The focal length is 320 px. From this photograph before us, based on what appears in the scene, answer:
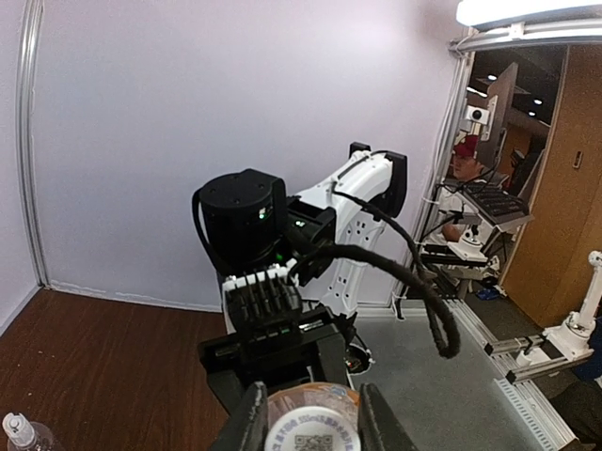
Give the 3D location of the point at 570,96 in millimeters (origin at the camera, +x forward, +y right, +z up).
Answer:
(1901, 2251, 1198)

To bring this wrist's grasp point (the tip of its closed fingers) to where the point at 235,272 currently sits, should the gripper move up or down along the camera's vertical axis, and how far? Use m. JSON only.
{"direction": "up", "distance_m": 0.024}

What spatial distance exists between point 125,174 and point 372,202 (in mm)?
542

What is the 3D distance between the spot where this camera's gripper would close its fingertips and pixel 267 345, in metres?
0.103

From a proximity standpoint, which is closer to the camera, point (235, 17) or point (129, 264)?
point (235, 17)

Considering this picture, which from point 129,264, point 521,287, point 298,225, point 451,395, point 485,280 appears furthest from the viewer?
point 485,280

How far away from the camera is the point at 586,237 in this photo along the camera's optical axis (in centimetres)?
181.8

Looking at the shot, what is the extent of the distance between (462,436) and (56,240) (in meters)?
1.051

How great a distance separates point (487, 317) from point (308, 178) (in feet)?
7.511

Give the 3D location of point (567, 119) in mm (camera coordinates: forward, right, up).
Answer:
(1972, 2224, 994)

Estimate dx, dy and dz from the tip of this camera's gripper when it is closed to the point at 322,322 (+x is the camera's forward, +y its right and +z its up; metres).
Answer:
(0.123, 0.008, -0.008)

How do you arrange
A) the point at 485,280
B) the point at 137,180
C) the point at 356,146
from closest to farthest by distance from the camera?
the point at 356,146
the point at 137,180
the point at 485,280

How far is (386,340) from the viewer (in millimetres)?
743

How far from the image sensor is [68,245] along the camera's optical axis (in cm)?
66.4

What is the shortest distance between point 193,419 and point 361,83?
737 mm

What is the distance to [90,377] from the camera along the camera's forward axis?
0.460 metres

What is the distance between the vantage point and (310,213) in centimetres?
34.8

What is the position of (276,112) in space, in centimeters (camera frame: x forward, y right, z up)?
(63.0, -7.0, 25.9)

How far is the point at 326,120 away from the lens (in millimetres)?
651

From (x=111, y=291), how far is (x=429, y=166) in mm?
873

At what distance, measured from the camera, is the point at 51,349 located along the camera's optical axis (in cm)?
47.9

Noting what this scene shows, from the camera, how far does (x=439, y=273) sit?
117.4 centimetres

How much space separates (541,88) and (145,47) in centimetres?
428.1

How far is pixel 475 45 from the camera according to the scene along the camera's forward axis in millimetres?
527

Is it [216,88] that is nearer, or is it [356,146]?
[356,146]

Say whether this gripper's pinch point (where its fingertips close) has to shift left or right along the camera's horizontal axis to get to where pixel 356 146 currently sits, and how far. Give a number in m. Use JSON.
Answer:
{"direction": "right", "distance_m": 0.073}

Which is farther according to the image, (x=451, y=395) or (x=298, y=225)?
(x=451, y=395)
